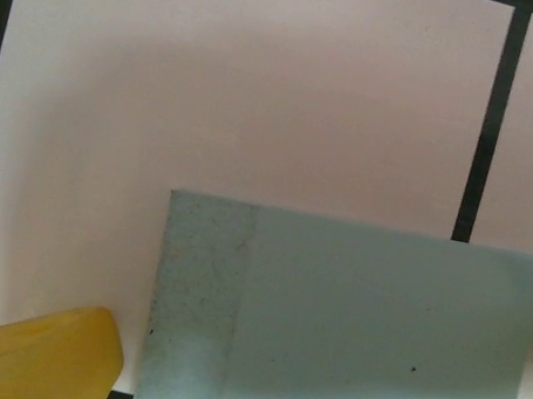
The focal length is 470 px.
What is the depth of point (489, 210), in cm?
9.5
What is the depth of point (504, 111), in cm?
9.4
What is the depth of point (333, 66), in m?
0.093
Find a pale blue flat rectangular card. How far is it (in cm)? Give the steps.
Pixel: (339, 320)
Edge pixels: (151, 312), (520, 379)
Span in the image = √((520 − 151)² + (379 − 312)²) = 375 px
Actual span ≈ 7.7 cm
Depth = focal length × actual span / span in the image = 470 × 7.7 / 375 = 9.7 cm
